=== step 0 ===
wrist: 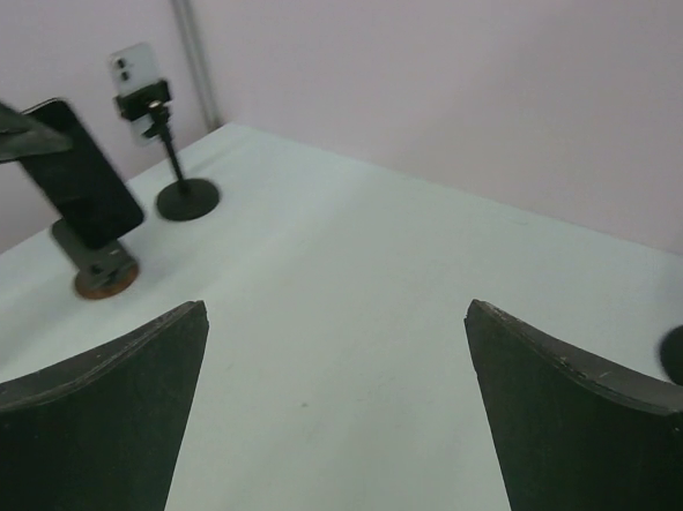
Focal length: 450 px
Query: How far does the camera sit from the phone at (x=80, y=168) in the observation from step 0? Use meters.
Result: 0.45 meters
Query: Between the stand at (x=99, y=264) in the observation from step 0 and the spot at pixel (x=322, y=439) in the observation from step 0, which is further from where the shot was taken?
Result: the stand at (x=99, y=264) in the observation from step 0
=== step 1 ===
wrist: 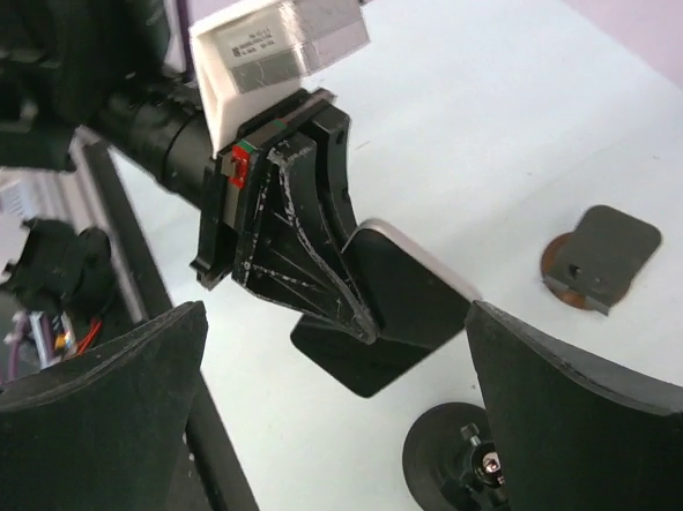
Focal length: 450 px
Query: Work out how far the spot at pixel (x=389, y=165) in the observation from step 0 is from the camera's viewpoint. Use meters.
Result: 0.81 meters
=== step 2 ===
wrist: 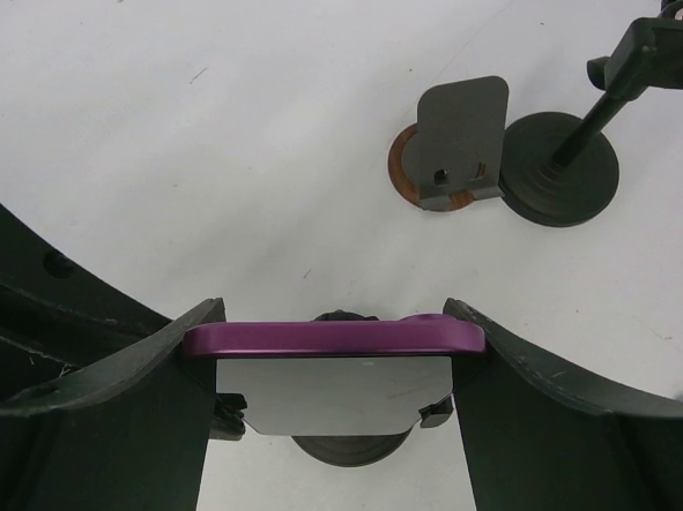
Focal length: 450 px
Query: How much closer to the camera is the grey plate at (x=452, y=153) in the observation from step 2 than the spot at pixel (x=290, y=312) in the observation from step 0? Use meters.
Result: 0.22 meters
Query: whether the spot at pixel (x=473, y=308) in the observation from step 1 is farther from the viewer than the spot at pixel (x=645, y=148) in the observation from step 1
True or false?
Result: false
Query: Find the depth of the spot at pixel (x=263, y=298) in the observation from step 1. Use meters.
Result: 0.25 meters
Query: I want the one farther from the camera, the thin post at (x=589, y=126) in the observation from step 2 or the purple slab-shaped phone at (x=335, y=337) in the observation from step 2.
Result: the thin post
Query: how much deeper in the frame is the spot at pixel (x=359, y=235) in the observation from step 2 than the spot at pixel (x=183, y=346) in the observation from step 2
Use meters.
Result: 0.30 meters
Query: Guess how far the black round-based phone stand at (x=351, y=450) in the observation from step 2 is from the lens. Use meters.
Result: 0.34 meters
